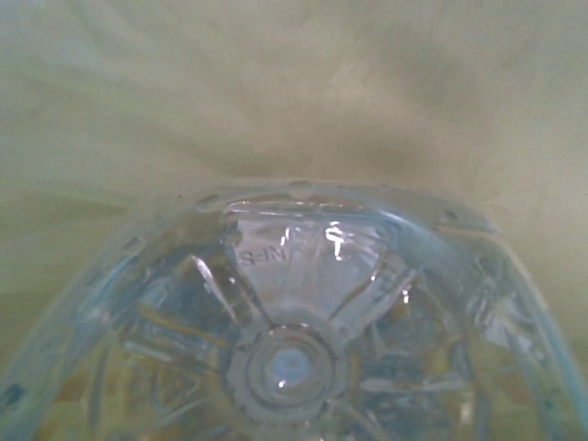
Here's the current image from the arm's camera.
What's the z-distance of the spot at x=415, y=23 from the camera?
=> 10.3 cm
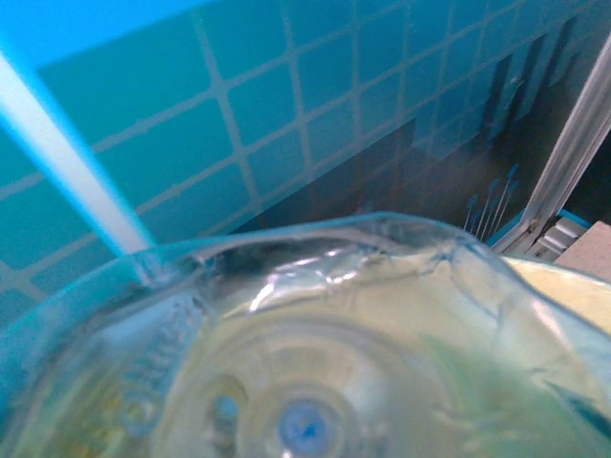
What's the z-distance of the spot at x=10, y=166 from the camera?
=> 12.4 cm
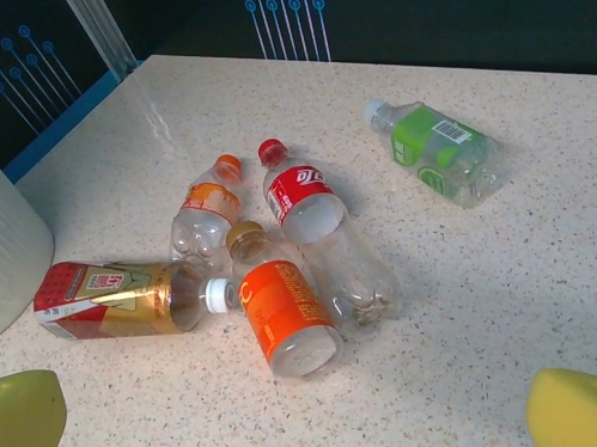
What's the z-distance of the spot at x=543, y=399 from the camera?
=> 8.9 cm
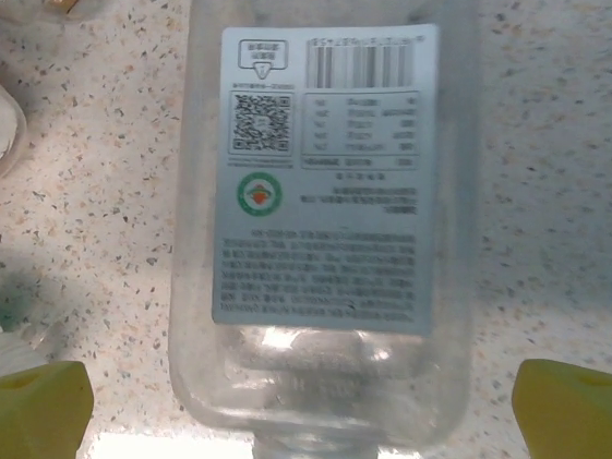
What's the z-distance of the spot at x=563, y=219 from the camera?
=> 16.0 cm
